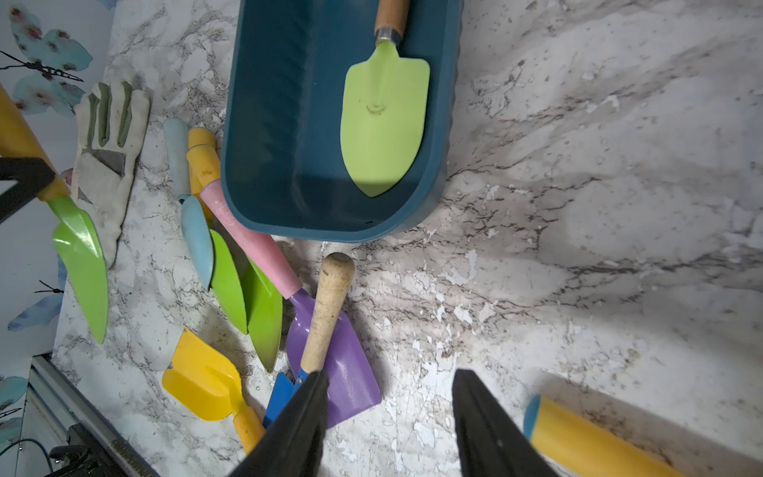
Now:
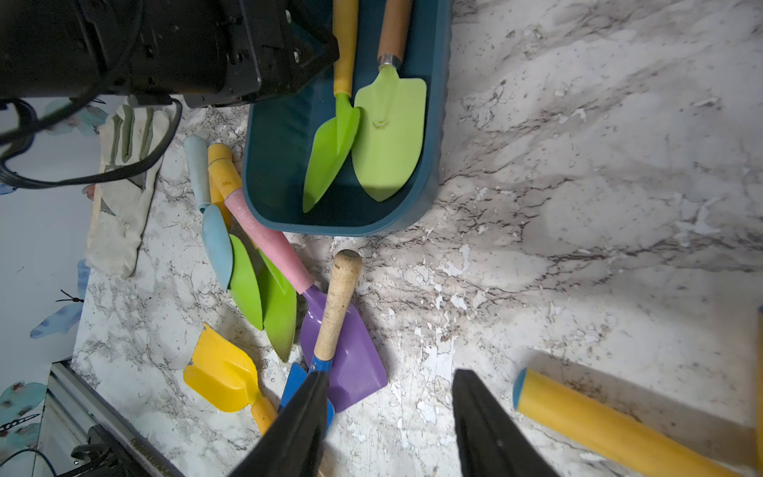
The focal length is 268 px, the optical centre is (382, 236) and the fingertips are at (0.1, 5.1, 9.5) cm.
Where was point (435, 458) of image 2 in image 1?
out of view
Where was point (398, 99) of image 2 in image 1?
[397, 81]
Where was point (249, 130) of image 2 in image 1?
[229, 115]
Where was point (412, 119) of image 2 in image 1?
[412, 105]
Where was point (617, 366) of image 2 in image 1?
[646, 397]
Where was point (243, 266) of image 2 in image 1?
[225, 265]
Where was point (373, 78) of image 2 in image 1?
[368, 55]
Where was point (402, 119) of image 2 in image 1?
[401, 104]
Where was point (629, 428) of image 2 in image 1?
[656, 471]
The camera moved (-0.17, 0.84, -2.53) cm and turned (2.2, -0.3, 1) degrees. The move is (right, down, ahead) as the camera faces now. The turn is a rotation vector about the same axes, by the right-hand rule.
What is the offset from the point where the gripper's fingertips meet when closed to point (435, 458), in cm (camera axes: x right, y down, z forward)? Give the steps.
Same point in image 1: out of view, so can't triangulate
Depth by eye ≈ 19.9 cm
Right of the camera ≈ 3.9 cm
Down from the camera ≈ 15.4 cm
Offset = (right, down, depth) - fingertips = (3.9, 15.4, 19.9) - (0.1, 5.1, 9.5) = (3.8, 10.3, 10.4) cm
Would closing now pinch that exact spot? no
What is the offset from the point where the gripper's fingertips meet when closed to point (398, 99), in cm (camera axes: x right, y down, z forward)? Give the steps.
Same point in image 1: (397, 81)
Lens distortion: small
Corrected for the turn = (397, 81) rotated by (-2.2, 0.3, -1) degrees = (396, 94)
Shift in y = 94 - 99 = -5 px, too small to triangulate
Depth by eye ≈ 22.4 cm
Right of the camera ≈ 1.3 cm
Down from the camera ≈ -10.7 cm
Offset = (right, down, depth) - fingertips = (1.3, -10.7, 22.4) - (0.1, 5.1, 9.5) = (1.2, -15.8, 12.9) cm
Would closing now pinch that exact spot? no
